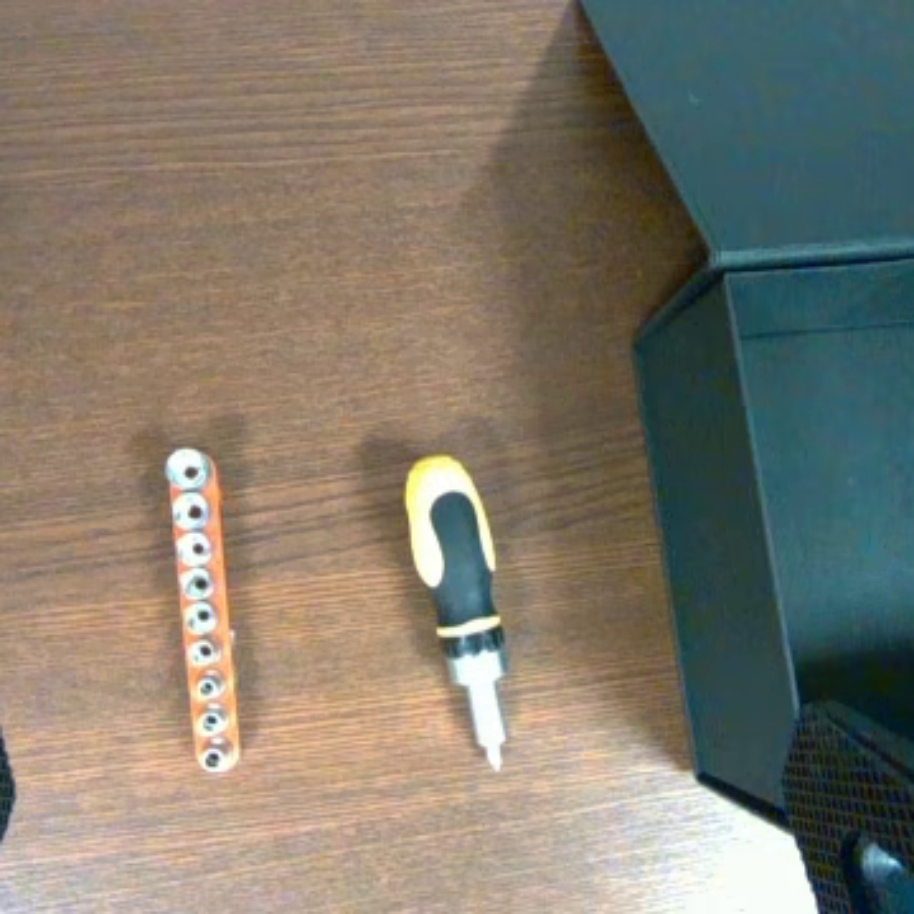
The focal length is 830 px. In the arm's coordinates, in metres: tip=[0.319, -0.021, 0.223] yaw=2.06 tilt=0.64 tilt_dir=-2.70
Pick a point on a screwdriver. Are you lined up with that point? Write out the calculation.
Screwdriver: pixel (455, 557)
Spot straight below the gripper: (375, 653)
Gap right in the image ≈ 0.028 m
Gap up in the image ≈ 0.036 m
Image right, in the arm's axes = (cos(yaw), sin(yaw)) = (cos(2.06), sin(2.06)) = (-0.470, 0.883)
Image up, in the arm's axes = (-sin(yaw), cos(yaw)) = (-0.883, -0.470)
Move = gap right × image right + gap up × image up = 0.028 × (-0.470, 0.883) + 0.036 × (-0.883, -0.470) = (-0.045, 0.008) m
Target = tip + move = (0.319, -0.021) + (-0.045, 0.008) = (0.274, -0.013) m
Length of the move = √((-0.045)² + 0.008²) = 0.046 m
Lined up (within 0.02 m)? 0.046 ≥ 0.02, so no
